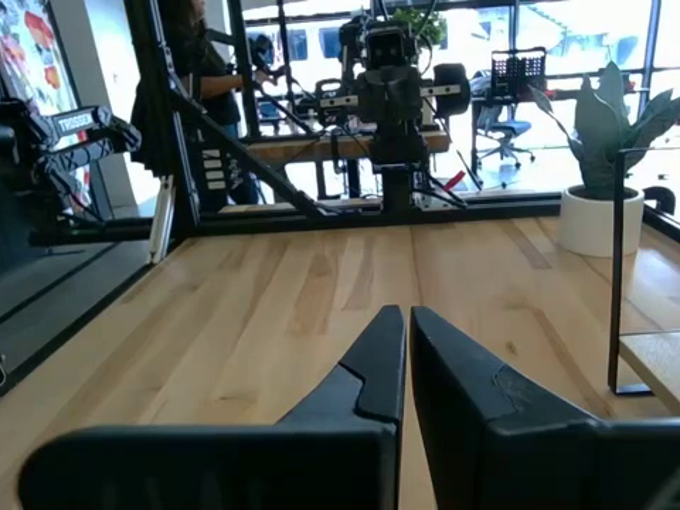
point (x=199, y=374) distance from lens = 40.3 centimeters.
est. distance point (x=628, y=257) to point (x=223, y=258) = 54.4 centimeters.
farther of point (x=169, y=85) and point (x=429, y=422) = Point (x=169, y=85).
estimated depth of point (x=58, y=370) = 43.7 centimeters.
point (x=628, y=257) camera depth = 54.5 centimeters.
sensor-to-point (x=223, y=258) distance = 68.3 centimeters.
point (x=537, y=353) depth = 37.2 centimeters.
